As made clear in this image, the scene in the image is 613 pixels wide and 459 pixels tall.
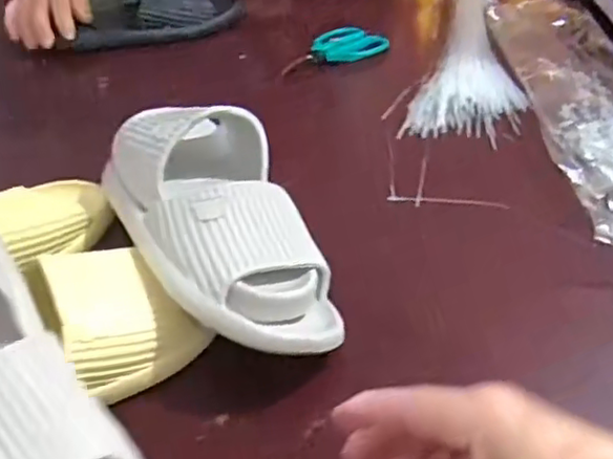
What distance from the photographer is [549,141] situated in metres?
0.619

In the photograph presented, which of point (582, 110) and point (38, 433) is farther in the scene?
point (582, 110)

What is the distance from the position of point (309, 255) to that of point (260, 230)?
39mm

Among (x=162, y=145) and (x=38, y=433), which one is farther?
(x=162, y=145)

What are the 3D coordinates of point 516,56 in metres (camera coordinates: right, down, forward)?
(0.239, -0.198, 0.747)

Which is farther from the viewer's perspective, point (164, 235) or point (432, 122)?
point (432, 122)

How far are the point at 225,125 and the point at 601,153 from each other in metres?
0.339

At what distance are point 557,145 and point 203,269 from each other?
363mm

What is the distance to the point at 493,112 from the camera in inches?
27.02

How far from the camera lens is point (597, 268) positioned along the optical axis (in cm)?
52.2

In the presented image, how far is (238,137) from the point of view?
597 mm

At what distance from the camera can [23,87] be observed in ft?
2.660

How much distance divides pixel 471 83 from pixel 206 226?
407mm

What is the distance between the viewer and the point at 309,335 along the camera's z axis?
443mm

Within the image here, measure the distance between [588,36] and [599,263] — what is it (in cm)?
36.0

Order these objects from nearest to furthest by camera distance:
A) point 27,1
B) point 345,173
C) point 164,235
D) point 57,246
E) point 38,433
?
point 38,433
point 164,235
point 57,246
point 345,173
point 27,1

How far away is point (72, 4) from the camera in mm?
825

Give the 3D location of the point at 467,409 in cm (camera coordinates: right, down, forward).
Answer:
(6.8, 7.6, 27.8)

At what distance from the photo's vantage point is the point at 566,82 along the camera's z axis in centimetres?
69.3

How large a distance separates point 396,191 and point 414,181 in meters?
0.021

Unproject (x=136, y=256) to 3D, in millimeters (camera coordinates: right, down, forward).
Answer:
(-125, 20, 484)

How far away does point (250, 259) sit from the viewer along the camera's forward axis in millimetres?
441

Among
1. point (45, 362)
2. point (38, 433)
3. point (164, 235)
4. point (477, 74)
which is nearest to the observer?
point (38, 433)
